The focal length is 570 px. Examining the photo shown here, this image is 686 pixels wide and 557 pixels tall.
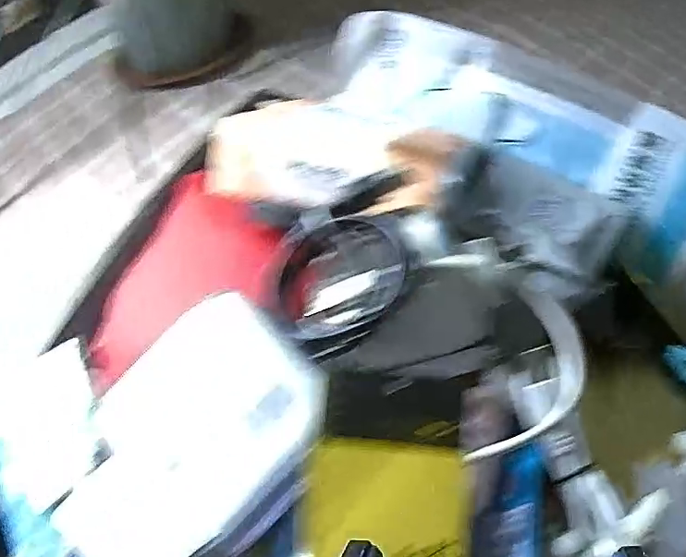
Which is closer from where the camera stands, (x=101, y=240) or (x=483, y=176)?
(x=483, y=176)

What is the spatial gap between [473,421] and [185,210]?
0.193 meters

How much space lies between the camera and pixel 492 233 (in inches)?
10.96

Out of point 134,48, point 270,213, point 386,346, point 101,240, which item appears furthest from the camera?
point 134,48

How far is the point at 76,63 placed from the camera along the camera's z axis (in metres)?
0.555

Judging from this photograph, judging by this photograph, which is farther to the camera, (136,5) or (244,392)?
(136,5)

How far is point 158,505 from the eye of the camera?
188 mm

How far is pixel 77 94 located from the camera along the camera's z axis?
1.696 ft

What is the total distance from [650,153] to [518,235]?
0.100 metres

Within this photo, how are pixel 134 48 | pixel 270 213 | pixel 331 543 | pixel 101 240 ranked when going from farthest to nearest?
pixel 134 48
pixel 101 240
pixel 270 213
pixel 331 543

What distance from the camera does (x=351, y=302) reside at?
222 mm

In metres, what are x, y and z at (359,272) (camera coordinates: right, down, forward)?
(0.006, -0.003, 0.231)

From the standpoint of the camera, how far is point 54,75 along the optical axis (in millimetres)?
547

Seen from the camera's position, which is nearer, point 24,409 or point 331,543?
point 331,543

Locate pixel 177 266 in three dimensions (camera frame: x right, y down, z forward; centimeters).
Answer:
(-8.4, -0.9, 28.1)

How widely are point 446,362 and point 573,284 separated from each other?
0.103m

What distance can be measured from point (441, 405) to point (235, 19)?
524 millimetres

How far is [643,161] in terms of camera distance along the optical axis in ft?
0.973

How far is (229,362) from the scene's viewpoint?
208 millimetres

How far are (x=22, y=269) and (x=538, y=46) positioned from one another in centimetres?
51.7

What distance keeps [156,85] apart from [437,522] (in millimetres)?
478

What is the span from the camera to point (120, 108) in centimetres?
49.3

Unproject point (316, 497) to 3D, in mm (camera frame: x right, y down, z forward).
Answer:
(-11, 71, 179)
